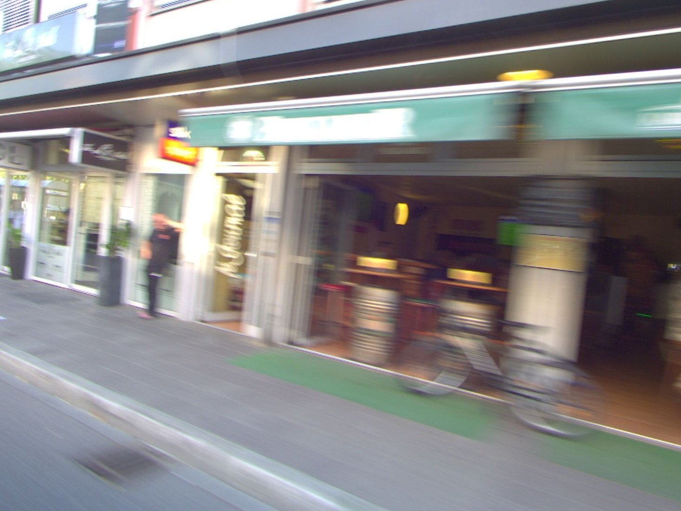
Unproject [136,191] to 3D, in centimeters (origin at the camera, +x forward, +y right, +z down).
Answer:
(779, -348, -105)

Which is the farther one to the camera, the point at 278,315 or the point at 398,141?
the point at 278,315

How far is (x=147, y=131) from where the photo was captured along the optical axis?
771 centimetres

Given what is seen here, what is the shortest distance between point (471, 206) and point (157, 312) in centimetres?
951

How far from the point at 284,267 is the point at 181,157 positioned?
227 cm

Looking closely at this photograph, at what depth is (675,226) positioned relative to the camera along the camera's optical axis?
11152 millimetres

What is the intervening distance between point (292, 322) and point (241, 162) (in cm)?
277

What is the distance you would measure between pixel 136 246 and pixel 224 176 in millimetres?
2034

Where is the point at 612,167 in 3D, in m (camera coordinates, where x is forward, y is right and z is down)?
(4.19, 2.47, -0.77)

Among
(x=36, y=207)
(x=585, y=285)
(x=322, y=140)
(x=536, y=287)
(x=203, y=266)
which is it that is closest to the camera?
(x=322, y=140)

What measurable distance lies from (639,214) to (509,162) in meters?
8.81

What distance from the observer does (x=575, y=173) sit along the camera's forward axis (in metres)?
4.31

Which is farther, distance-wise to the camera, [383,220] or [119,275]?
[383,220]

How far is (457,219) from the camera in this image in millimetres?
13937

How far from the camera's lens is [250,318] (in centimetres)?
634

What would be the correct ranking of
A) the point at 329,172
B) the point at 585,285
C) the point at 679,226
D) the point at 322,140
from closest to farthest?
the point at 322,140, the point at 329,172, the point at 585,285, the point at 679,226

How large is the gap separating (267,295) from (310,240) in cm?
90

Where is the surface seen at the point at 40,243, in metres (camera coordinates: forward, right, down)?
(9.57, -6.33, -0.23)

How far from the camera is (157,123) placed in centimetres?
750

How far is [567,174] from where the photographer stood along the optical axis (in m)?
4.26

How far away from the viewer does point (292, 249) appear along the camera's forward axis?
602 cm

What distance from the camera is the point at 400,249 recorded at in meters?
13.4

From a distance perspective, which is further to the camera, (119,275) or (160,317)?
(119,275)
